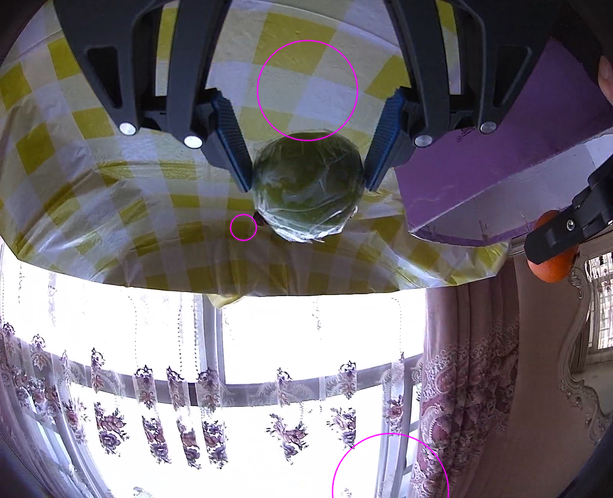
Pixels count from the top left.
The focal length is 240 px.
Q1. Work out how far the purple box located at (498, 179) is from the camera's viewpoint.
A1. approximately 5.9 inches

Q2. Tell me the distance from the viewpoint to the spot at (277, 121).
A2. approximately 9.6 inches

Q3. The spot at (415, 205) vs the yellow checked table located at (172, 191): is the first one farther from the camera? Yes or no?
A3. no

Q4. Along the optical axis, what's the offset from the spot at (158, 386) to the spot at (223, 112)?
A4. approximately -16.5 inches

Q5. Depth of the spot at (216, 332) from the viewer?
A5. approximately 23.8 inches

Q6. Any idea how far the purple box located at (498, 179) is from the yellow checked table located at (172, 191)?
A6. approximately 18.3 inches

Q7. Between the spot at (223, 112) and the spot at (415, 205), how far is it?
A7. approximately 9.7 inches

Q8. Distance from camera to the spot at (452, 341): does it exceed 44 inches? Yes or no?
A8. no

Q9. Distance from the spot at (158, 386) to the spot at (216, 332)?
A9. approximately 10.3 inches

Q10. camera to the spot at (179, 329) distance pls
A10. approximately 20.9 inches

